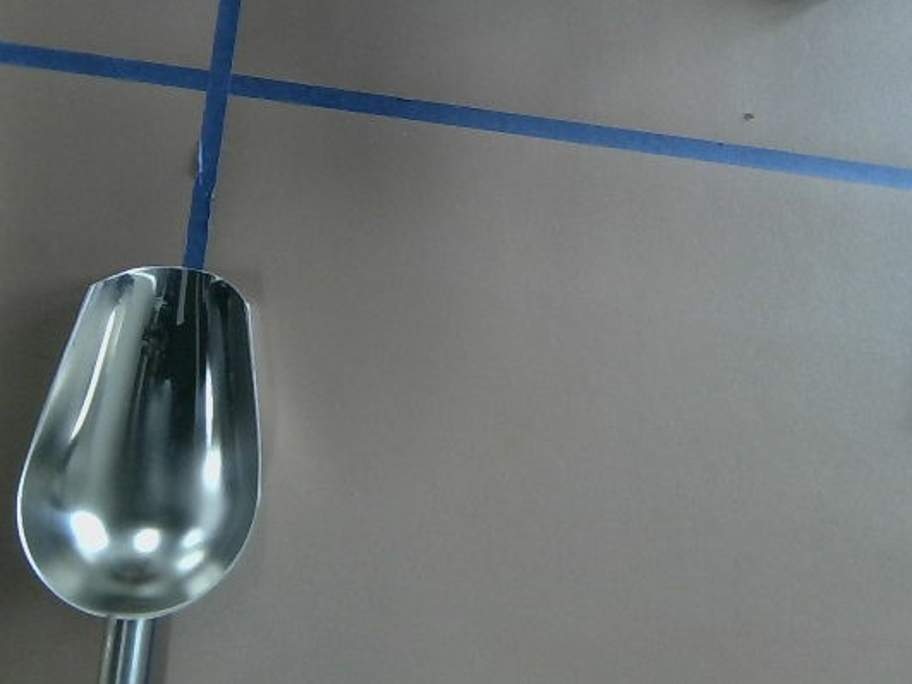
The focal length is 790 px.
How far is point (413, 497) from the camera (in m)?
0.377
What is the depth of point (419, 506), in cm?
37.7
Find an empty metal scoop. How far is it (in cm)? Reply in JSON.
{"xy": [146, 451], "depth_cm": 34.3}
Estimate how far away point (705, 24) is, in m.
0.394
